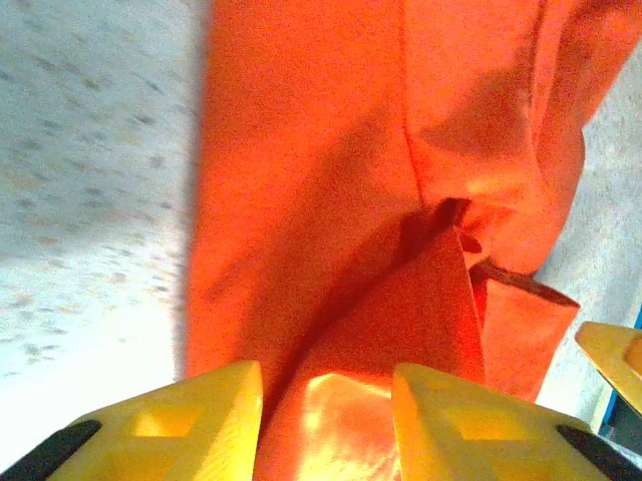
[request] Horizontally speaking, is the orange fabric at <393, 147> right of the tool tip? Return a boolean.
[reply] True
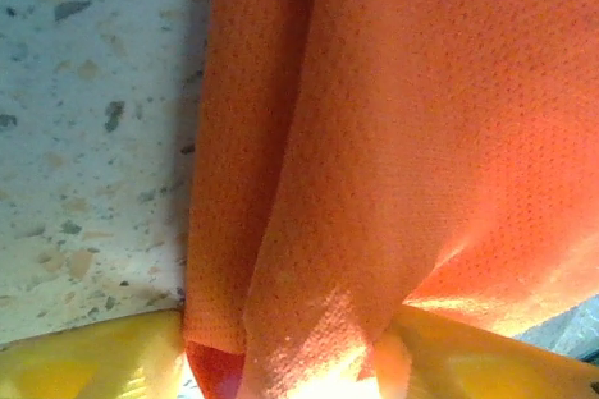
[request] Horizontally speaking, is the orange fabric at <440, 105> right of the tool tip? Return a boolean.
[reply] True
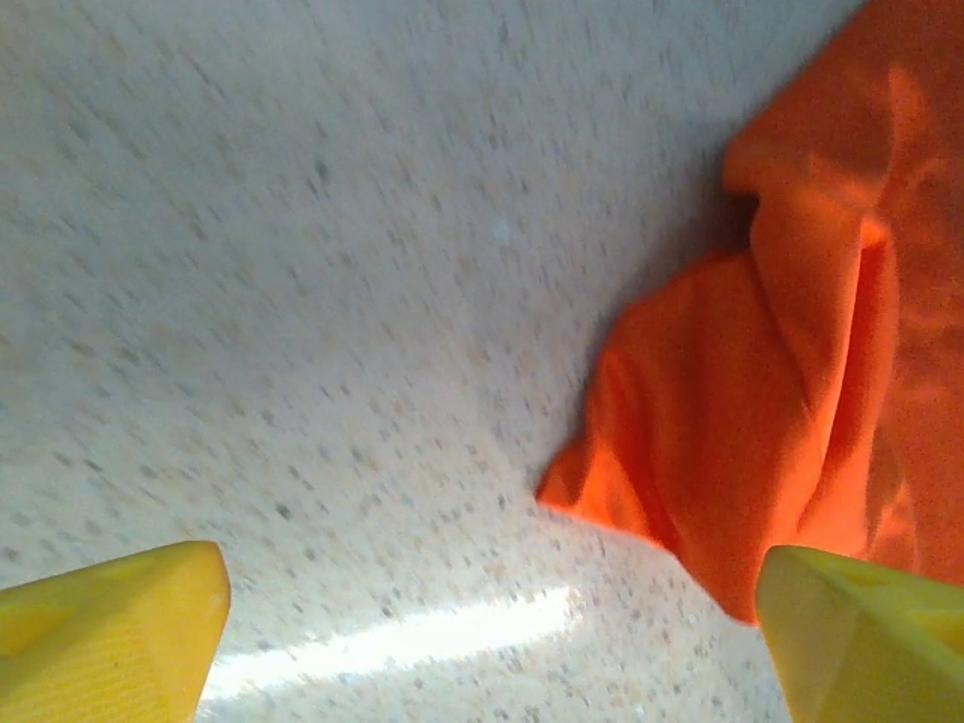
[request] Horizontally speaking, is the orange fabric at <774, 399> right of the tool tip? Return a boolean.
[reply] True
